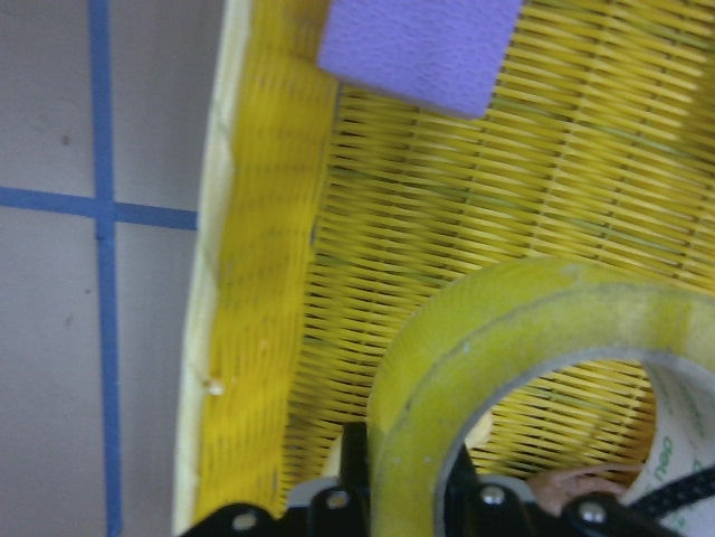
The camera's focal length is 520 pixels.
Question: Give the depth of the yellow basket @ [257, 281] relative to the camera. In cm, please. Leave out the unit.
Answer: 22

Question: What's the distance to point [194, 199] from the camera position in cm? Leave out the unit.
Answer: 26

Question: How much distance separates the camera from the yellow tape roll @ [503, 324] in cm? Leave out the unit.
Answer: 13

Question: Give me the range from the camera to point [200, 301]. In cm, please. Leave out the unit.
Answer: 20

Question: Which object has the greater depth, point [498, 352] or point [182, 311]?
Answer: point [182, 311]

